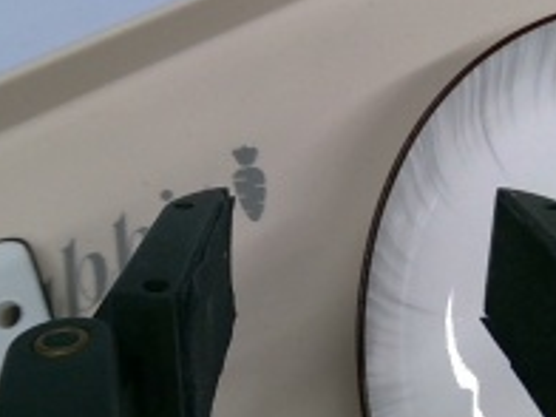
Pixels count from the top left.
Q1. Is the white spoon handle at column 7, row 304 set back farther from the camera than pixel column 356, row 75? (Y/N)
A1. N

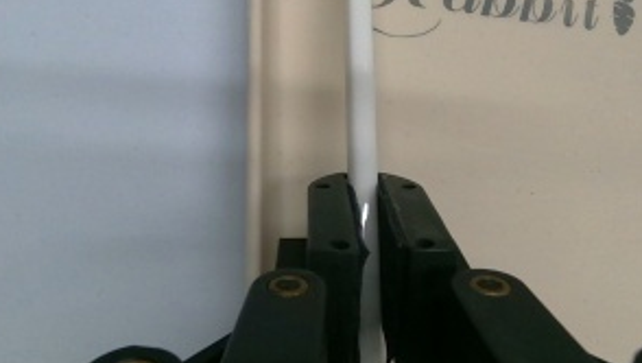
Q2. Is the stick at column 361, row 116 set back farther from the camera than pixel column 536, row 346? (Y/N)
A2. Y

